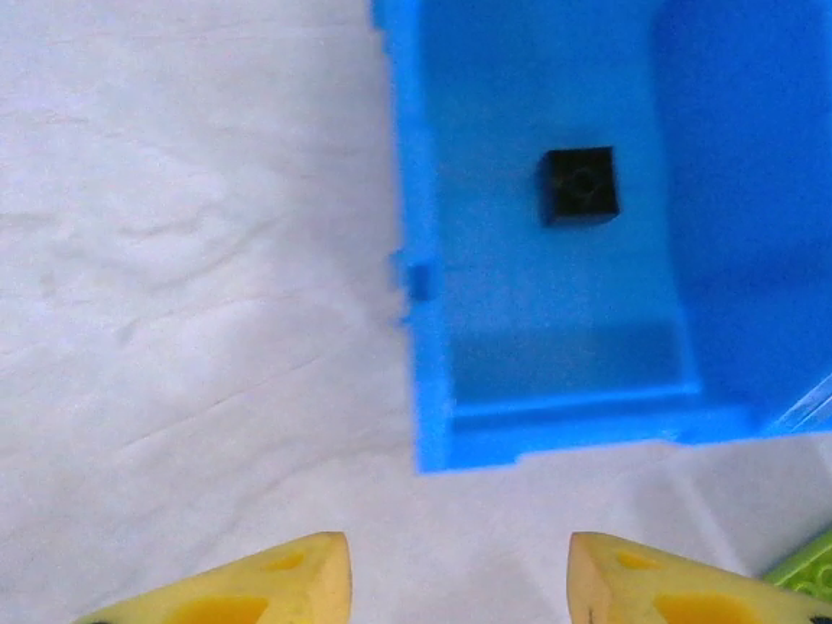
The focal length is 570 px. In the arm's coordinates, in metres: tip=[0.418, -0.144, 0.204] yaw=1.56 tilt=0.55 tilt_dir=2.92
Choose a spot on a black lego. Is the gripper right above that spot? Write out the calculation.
Black lego: pixel (579, 185)
Spot straight below the gripper: (414, 466)
Gap right in the picture ≈ 0.078 m
Gap up in the picture ≈ 0.123 m
Picture right, in the arm's axes = (cos(yaw), sin(yaw)) = (cos(1.56), sin(1.56)) = (0.011, 1.000)
Picture up, in the arm's axes = (-sin(yaw), cos(yaw)) = (-1.000, 0.011)
Move = gap right × picture right + gap up × picture up = 0.078 × (0.011, 1.000) + 0.123 × (-1.000, 0.011) = (-0.122, 0.079) m
New position = tip + move = (0.418, -0.144) + (-0.122, 0.079) = (0.296, -0.065) m
Distance to move = √((-0.122)² + 0.079²) = 0.145 m
Lined up (within 0.02 m)? 0.145 ≥ 0.02, so no
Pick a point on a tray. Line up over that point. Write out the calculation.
Tray: pixel (421, 361)
Spot straight below the gripper: (414, 466)
Gap right in the picture ≈ -0.001 m
Gap up in the picture ≈ 0.037 m
Picture right, in the arm's axes = (cos(yaw), sin(yaw)) = (cos(1.56), sin(1.56)) = (0.011, 1.000)
Picture up, in the arm's axes = (-sin(yaw), cos(yaw)) = (-1.000, 0.011)
Move = gap right × picture right + gap up × picture up = -0.001 × (0.011, 1.000) + 0.037 × (-1.000, 0.011) = (-0.037, -0.001) m
New position = tip + move = (0.418, -0.144) + (-0.037, -0.001) = (0.381, -0.145) m
Distance to move = √((-0.037)² + (-0.001)²) = 0.037 m
Already lined up (within 0.02 m)? 0.037 ≥ 0.02, so no
